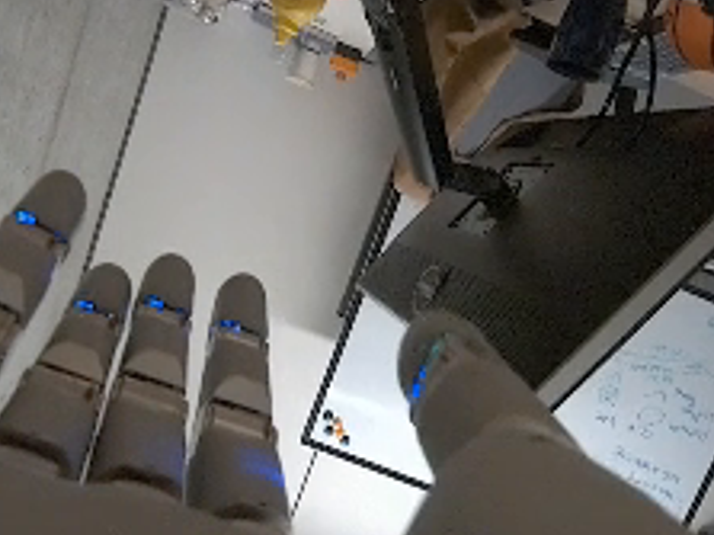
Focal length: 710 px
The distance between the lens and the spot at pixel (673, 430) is 2.124 m.
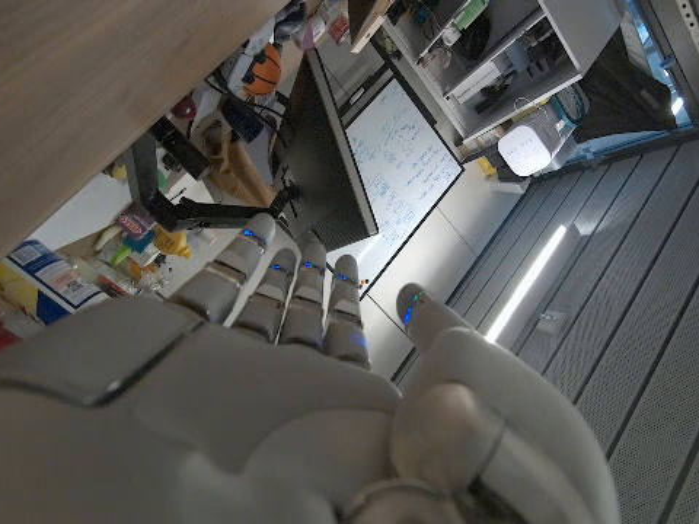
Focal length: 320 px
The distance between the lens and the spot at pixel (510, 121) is 2.042 m.
